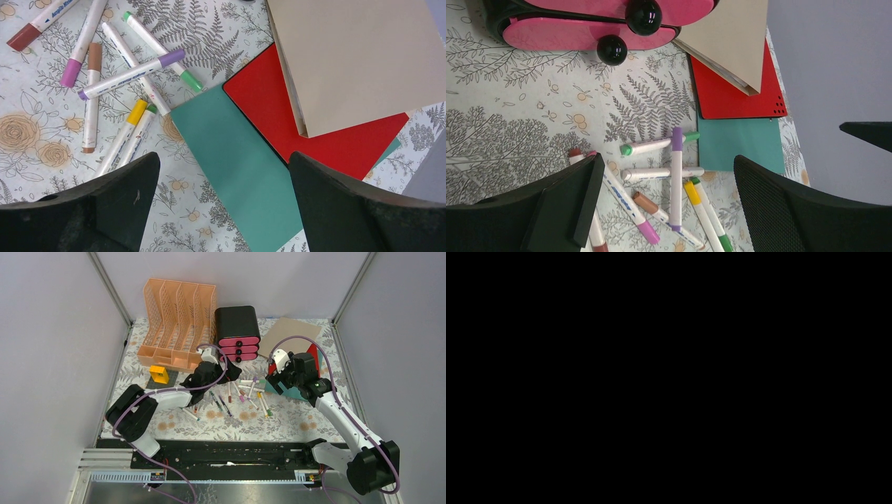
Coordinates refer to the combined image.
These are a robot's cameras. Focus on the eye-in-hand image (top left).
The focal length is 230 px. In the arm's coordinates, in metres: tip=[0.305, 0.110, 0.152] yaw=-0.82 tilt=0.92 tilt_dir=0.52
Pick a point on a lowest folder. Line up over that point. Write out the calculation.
Lowest folder: pixel (237, 163)
Spot straight below the gripper: (191, 144)
Error right in the picture ≈ 0.060 m
Error up in the picture ≈ -0.026 m
Picture right, in the arm's axes = (cos(yaw), sin(yaw)) = (cos(-0.82), sin(-0.82)) = (0.682, -0.731)
Picture up, in the arm's axes = (-sin(yaw), cos(yaw)) = (0.731, 0.682)
Move = error right * picture right + error up * picture up = 0.060 * (0.682, -0.731) + (-0.026) * (0.731, 0.682) = (0.022, -0.062) m
Target = tip + move = (0.305, 0.110) + (0.022, -0.062) = (0.327, 0.048) m
Distance to move = sqrt(0.022^2 + (-0.062)^2) = 0.066 m
Lined up before the move (within 0.02 m)? 0.066 >= 0.02, so no
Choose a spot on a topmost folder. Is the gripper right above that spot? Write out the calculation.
Topmost folder: pixel (357, 57)
Spot straight below the gripper: (191, 144)
Error right in the picture ≈ 0.237 m
Error up in the picture ≈ 0.122 m
Picture right, in the arm's axes = (cos(yaw), sin(yaw)) = (cos(-0.82), sin(-0.82)) = (0.682, -0.731)
Picture up, in the arm's axes = (-sin(yaw), cos(yaw)) = (0.731, 0.682)
Move = error right * picture right + error up * picture up = 0.237 * (0.682, -0.731) + 0.122 * (0.731, 0.682) = (0.251, -0.090) m
Target = tip + move = (0.305, 0.110) + (0.251, -0.090) = (0.556, 0.020) m
Distance to move = sqrt(0.251^2 + (-0.090)^2) = 0.267 m
Lined up (within 0.02 m)? 0.267 >= 0.02, so no
